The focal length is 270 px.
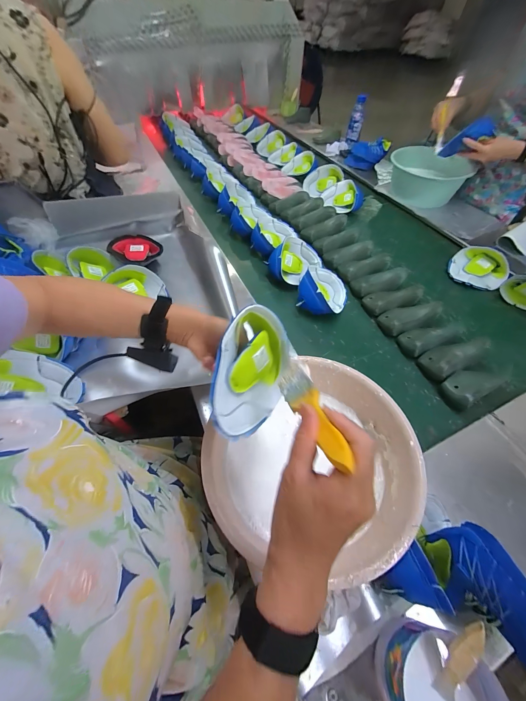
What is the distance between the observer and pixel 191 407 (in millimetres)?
685

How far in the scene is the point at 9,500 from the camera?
155mm

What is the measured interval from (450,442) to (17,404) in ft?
2.18

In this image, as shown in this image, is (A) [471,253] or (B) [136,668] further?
(A) [471,253]

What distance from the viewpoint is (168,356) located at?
0.41 metres

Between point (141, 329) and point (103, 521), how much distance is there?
24.9cm

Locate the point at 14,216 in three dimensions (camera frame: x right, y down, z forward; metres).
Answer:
(-0.684, -0.370, 0.740)

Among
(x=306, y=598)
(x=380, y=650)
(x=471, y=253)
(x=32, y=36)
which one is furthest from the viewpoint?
(x=471, y=253)

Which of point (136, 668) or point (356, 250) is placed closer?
point (136, 668)

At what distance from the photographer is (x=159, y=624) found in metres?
0.20

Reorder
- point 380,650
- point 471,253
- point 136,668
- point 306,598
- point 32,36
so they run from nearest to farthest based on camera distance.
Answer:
point 136,668 < point 306,598 < point 380,650 < point 32,36 < point 471,253

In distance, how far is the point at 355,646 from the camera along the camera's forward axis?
1.144 feet

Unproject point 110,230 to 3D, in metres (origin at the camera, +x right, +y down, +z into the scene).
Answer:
(-0.484, -0.380, 0.852)

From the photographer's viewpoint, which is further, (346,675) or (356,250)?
(356,250)

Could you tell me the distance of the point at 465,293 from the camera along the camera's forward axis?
2.760ft

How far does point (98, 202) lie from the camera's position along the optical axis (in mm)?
799

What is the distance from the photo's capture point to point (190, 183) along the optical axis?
4.089ft

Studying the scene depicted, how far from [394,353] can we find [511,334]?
1.092 ft

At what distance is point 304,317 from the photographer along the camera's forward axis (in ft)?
2.48

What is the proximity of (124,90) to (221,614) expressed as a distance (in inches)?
86.44

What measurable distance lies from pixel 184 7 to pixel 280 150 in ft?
2.62

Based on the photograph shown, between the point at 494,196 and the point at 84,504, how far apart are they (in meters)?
1.55

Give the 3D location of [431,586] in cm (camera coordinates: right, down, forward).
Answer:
(21.8, 30.5, 34.8)
